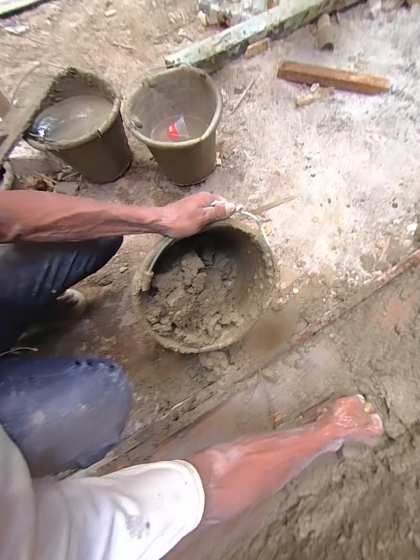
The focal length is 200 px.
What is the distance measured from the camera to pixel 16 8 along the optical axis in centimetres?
114.3

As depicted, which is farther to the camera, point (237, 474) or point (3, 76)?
point (3, 76)

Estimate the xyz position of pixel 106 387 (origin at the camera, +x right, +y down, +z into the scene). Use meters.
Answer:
(-0.140, 0.145, 0.273)

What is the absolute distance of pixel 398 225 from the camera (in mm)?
651

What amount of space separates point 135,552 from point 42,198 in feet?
1.410

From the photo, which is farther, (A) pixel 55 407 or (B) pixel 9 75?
(B) pixel 9 75

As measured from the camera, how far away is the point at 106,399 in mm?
264

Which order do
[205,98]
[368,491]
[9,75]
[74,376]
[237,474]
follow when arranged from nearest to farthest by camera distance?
[74,376] → [237,474] → [368,491] → [205,98] → [9,75]

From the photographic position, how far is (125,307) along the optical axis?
0.636 m

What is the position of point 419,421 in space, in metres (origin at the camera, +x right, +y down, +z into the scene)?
(0.463, 0.314, 0.449)

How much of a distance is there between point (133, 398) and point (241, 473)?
0.391 meters

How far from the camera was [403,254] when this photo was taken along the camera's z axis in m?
0.623

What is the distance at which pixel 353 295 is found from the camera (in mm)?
577

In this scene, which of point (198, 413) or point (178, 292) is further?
point (198, 413)

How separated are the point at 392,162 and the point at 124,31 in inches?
56.03

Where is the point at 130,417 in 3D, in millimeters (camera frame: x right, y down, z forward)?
(-221, 383, 568)

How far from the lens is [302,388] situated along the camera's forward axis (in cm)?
52.5

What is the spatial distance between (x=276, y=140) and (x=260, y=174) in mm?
183

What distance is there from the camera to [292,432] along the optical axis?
36.6 cm

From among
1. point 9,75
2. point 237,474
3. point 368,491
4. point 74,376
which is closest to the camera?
point 74,376

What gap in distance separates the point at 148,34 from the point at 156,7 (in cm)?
22.3

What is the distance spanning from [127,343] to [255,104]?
40.79 inches

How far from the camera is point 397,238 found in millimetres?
638
